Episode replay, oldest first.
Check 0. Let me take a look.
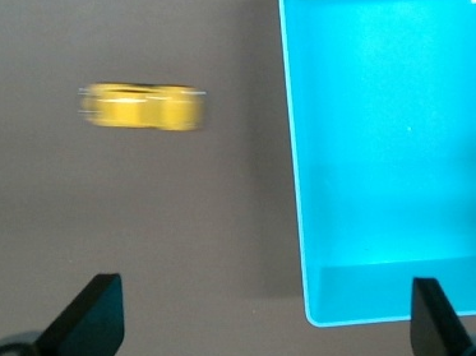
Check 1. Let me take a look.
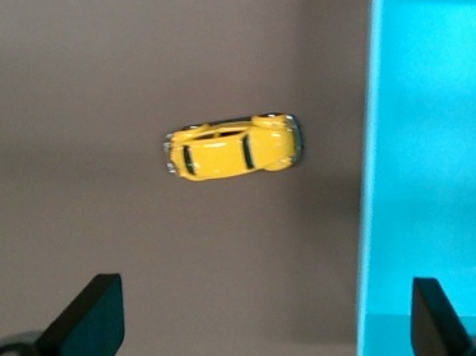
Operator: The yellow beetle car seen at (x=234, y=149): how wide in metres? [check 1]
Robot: Roughly 0.045 meters.
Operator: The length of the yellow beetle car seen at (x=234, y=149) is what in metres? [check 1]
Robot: around 0.112 meters
